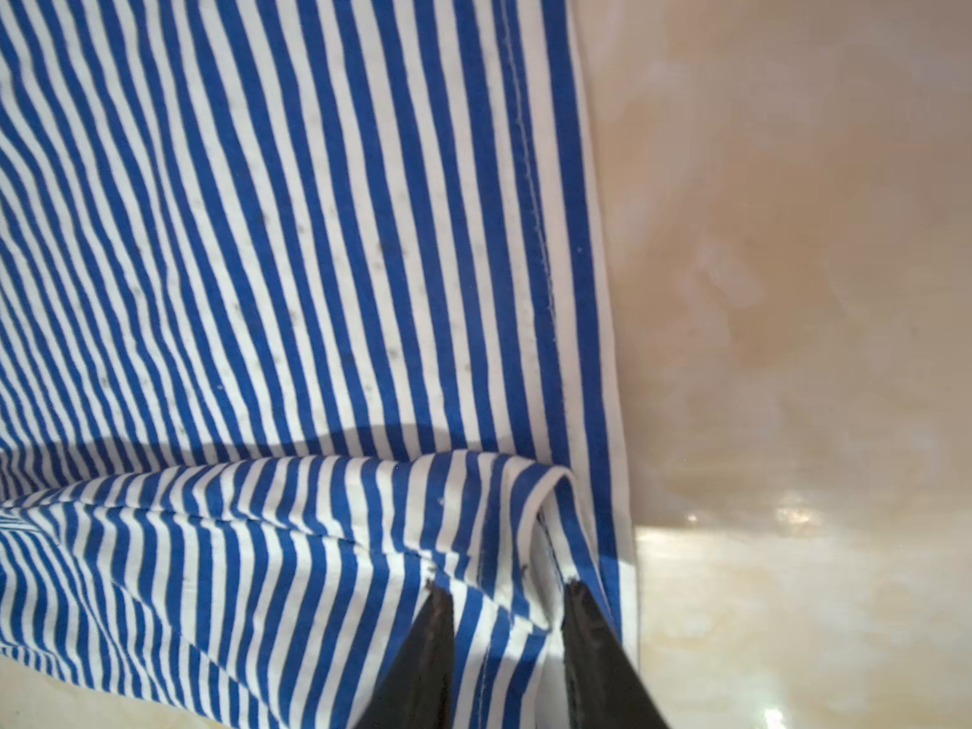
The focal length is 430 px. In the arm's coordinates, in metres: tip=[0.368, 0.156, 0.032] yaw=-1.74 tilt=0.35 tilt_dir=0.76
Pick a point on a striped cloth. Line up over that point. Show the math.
Striped cloth: at (266, 377)
Going straight down, the gripper lands at: (522, 591)
Error right in the picture ≈ -0.079 m
Error up in the picture ≈ 0.040 m
Picture right, in the arm's axes = (cos(yaw), sin(yaw)) = (cos(-1.74), sin(-1.74)) = (-0.168, -0.986)
Picture up, in the arm's axes = (-sin(yaw), cos(yaw)) = (0.986, -0.168)
Move = error right × picture right + error up × picture up = -0.079 × (-0.168, -0.986) + 0.040 × (0.986, -0.168) = (0.053, 0.071) m
Goal = tip + move = (0.368, 0.156) + (0.053, 0.071) = (0.421, 0.227) m
Distance to move = √(0.053² + 0.071²) = 0.089 m
Already lined up (within 0.02 m)? 0.089 ≥ 0.02, so no
